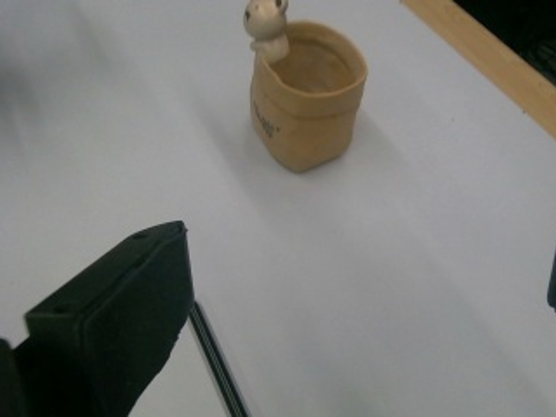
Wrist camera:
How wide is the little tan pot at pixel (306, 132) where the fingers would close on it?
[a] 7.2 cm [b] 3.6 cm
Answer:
a
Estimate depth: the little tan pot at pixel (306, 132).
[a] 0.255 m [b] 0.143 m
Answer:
a
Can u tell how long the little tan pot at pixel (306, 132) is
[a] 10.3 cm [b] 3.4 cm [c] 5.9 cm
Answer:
a
